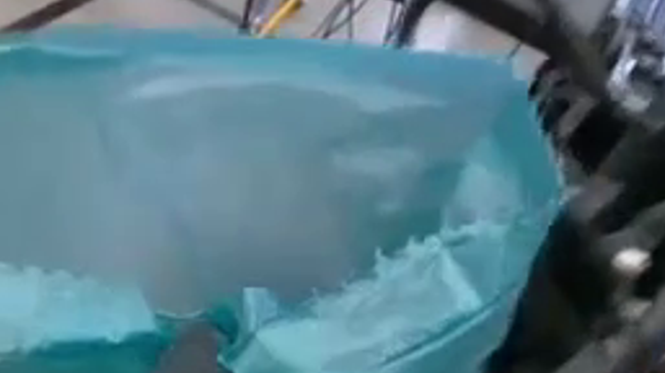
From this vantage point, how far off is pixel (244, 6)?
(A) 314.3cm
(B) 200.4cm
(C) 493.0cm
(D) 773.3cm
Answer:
A
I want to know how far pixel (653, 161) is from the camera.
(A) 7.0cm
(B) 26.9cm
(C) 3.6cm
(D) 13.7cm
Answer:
B
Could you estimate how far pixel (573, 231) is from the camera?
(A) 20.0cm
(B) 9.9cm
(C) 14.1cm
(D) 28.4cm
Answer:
D
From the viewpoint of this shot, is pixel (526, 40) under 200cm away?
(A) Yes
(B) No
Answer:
A
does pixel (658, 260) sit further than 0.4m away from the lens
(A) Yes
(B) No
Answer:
B
